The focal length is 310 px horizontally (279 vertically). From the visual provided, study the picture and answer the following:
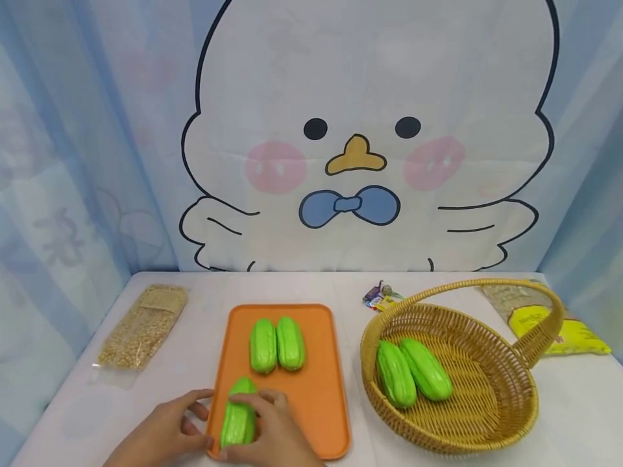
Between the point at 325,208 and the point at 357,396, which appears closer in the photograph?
the point at 357,396

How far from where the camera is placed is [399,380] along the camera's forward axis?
1.660ft

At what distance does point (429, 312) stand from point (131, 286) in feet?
2.122

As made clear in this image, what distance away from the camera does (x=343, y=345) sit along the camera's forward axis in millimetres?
605

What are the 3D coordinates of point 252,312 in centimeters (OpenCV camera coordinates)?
(-12.6, 18.4, 65.8)

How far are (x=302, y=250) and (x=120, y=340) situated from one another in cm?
42.1

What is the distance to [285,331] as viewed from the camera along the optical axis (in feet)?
1.919

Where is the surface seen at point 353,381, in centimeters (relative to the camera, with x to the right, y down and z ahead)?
(7.2, 28.3, 54.9)

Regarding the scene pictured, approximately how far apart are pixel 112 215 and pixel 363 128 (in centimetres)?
55.8

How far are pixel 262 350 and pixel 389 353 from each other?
21.9cm

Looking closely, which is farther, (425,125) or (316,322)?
(316,322)

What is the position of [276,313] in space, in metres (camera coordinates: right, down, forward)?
(-0.074, 0.187, 0.663)

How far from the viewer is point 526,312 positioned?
2.136ft

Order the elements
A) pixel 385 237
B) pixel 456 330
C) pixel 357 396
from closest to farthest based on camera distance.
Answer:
pixel 357 396
pixel 456 330
pixel 385 237

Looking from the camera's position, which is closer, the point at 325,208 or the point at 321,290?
the point at 325,208

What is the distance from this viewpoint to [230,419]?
0.449m

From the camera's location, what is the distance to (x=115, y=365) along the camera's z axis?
53.2 centimetres

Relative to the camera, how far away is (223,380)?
0.529 meters

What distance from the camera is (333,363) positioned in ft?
1.885

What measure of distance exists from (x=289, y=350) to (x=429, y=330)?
27.9 centimetres

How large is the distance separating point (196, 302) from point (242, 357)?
177 millimetres

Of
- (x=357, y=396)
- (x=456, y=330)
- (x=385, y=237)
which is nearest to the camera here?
(x=357, y=396)

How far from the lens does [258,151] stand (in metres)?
0.566
